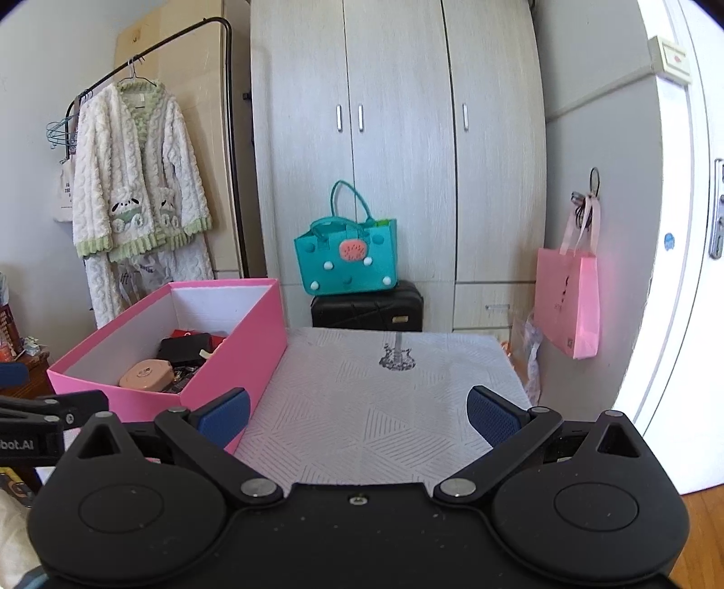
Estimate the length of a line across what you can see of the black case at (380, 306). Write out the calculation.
Real span ≈ 35.7 cm
Opposite edges: (311, 306), (423, 306)
Span in pixels = 423 - 311 = 112 px
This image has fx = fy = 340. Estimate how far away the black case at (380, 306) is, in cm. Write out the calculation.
Distance = focal length * real span / span in pixels = 340 * 35.7 / 112 = 108.4 cm
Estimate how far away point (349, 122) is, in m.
1.035
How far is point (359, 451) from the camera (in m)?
0.327
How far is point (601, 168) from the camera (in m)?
0.681
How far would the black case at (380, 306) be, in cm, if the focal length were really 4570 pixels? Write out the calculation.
Distance = focal length * real span / span in pixels = 4570 * 35.7 / 112 = 1456.7 cm
